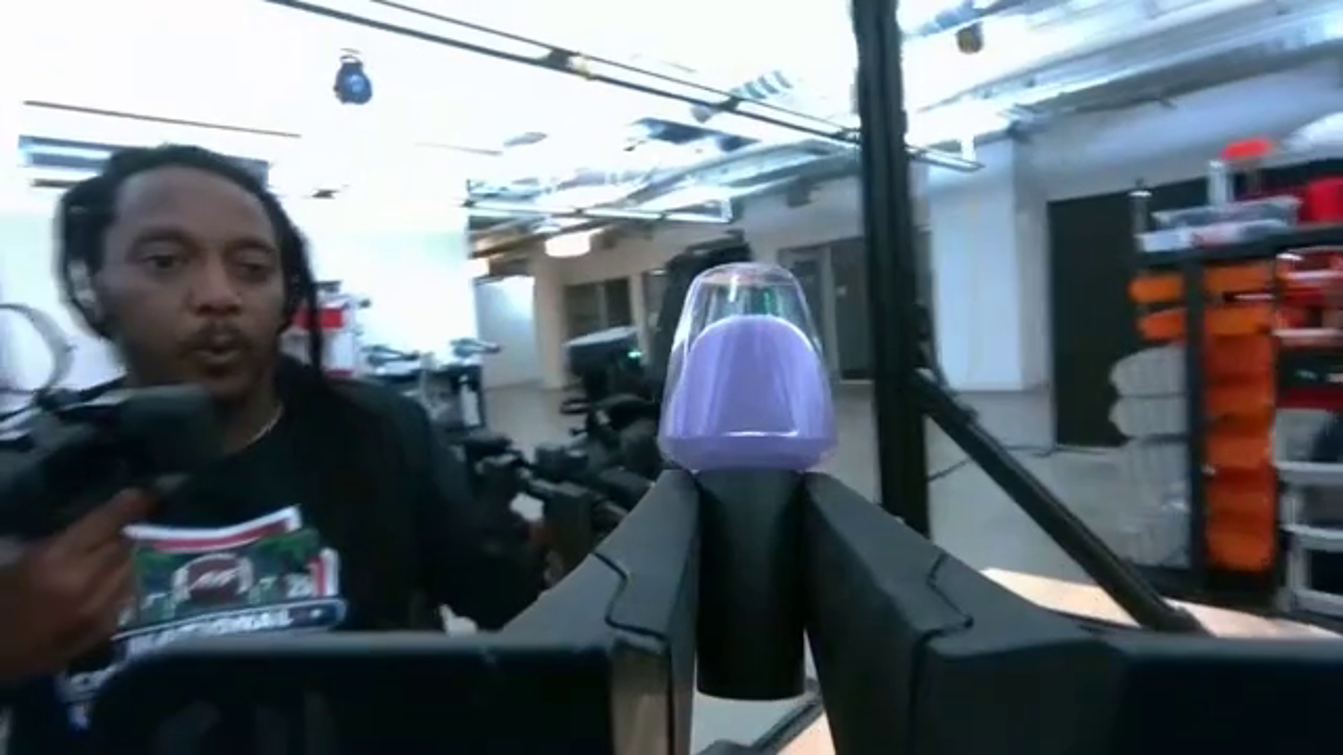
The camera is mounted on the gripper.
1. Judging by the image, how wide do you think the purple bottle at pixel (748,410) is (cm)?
Approx. 2.4 cm.
